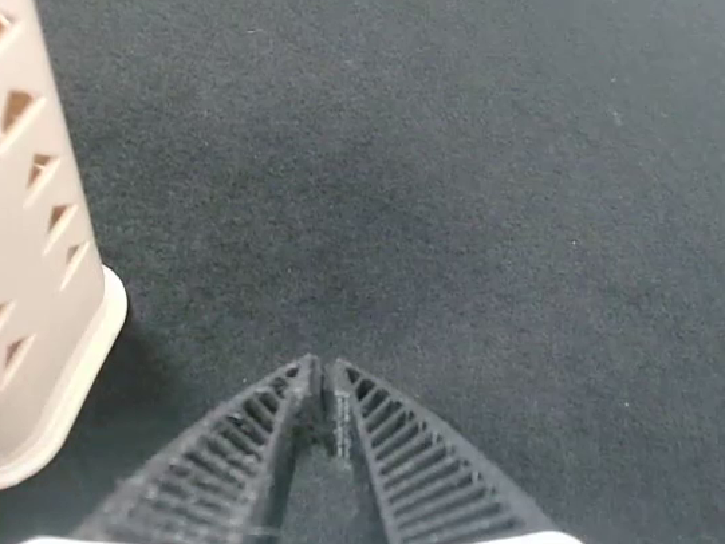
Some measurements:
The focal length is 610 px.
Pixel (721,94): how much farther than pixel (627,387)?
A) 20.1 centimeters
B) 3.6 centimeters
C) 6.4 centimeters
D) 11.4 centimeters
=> D) 11.4 centimeters
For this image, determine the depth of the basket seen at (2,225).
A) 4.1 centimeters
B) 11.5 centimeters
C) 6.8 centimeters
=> B) 11.5 centimeters
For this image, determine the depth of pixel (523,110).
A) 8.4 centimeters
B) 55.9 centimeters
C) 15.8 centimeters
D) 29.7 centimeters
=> D) 29.7 centimeters
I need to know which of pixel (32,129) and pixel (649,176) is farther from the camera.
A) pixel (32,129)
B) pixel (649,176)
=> B) pixel (649,176)
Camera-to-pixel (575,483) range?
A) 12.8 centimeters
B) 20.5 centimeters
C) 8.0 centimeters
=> B) 20.5 centimeters
